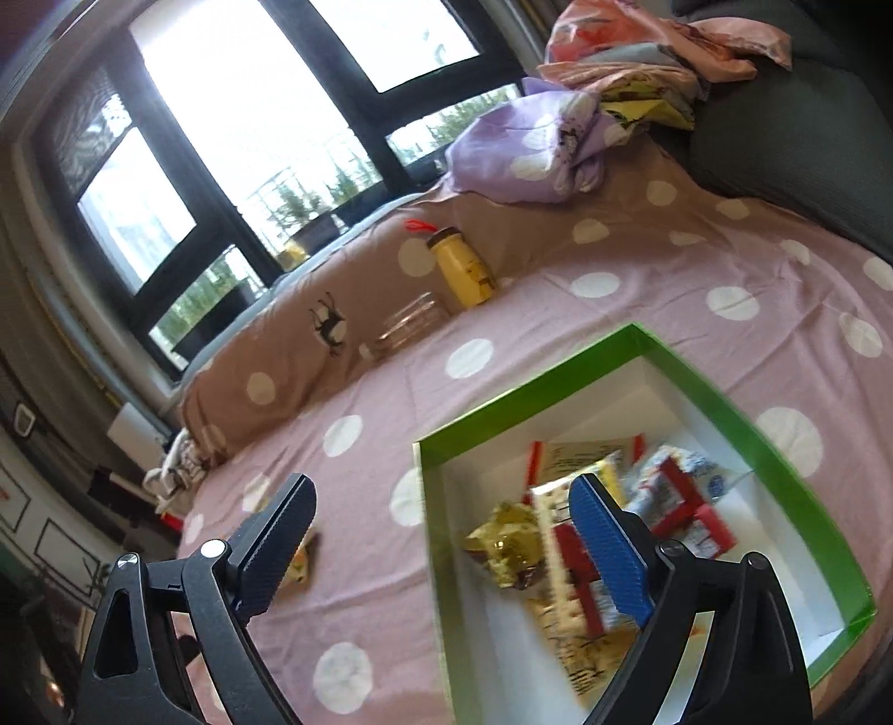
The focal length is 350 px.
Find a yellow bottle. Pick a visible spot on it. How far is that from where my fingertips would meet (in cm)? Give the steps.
Where the fingertips would meet: at (446, 476), depth ~ 12.9 cm
Yellow bottle: at (466, 275), depth ~ 53.4 cm
Forward = object depth - fingertip depth = 53.4 - 12.9 = 40.5 cm
Right of the fingertips ~ 3.6 cm
Down from the fingertips ~ -20.7 cm
Total distance = sqrt(forward**2 + right**2 + down**2) = sqrt(40.5**2 + 3.6**2 + (-20.7)**2) = 45.6 cm
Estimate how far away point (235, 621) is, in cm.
4.4
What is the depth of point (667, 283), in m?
0.352
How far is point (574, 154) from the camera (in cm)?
42.8
